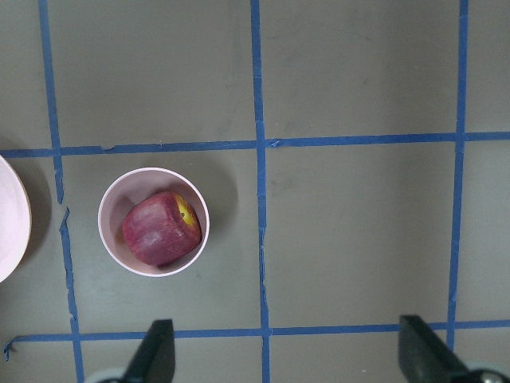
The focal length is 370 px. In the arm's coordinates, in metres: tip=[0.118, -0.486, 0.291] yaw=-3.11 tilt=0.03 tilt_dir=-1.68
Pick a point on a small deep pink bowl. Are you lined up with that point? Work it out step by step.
Small deep pink bowl: pixel (139, 183)
Where the gripper would land: (267, 222)
Error right in the picture: about -0.147 m
Error up in the picture: about 0.051 m
Picture right, in the arm's axes = (cos(yaw), sin(yaw)) = (cos(-3.11), sin(-3.11)) = (-1.000, -0.032)
Picture up, in the arm's axes = (-sin(yaw), cos(yaw)) = (0.032, -1.000)
Move = error right * picture right + error up * picture up = -0.147 * (-1.000, -0.032) + 0.051 * (0.032, -1.000) = (0.149, -0.046) m
New position = tip + move = (0.118, -0.486) + (0.149, -0.046) = (0.267, -0.532) m
Distance to move = sqrt(0.149^2 + (-0.046)^2) = 0.156 m
Lined up (within 0.02 m)? 0.156 >= 0.02, so no
